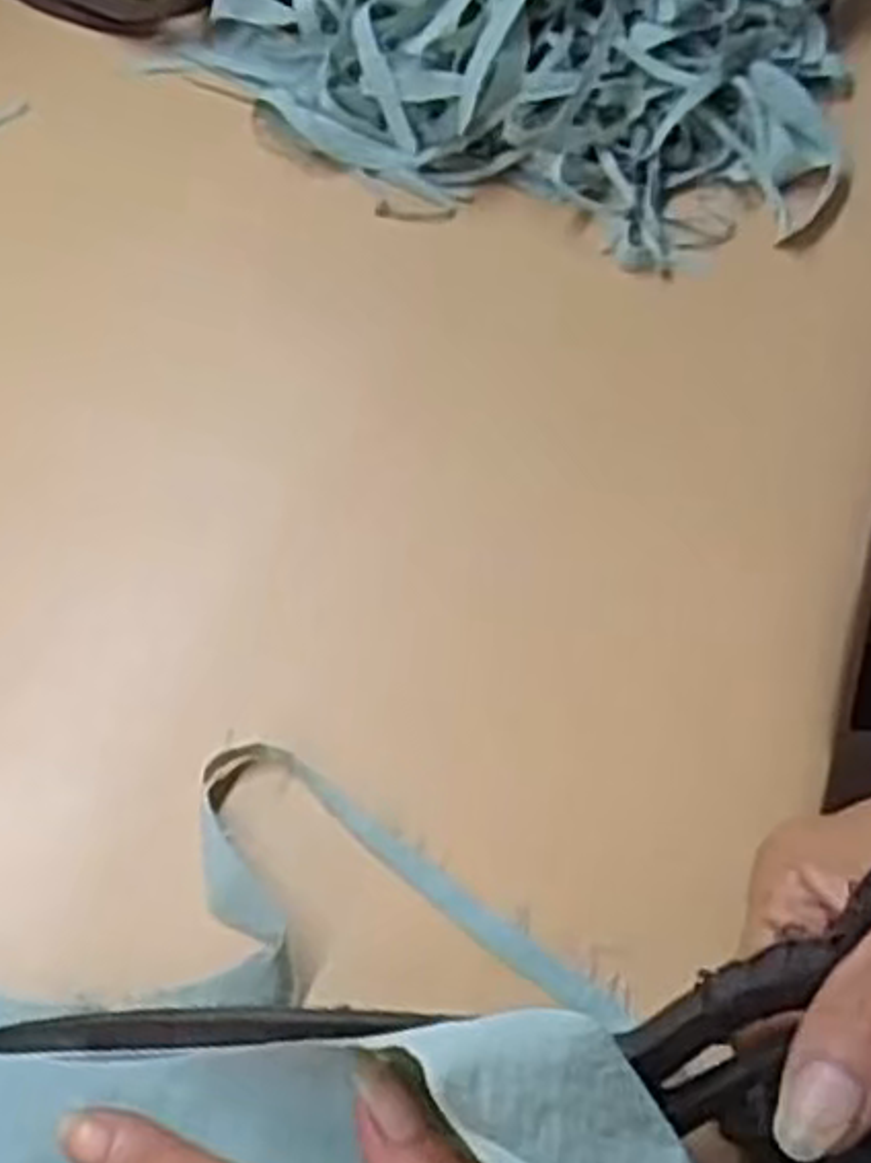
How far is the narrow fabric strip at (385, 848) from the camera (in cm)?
31.7
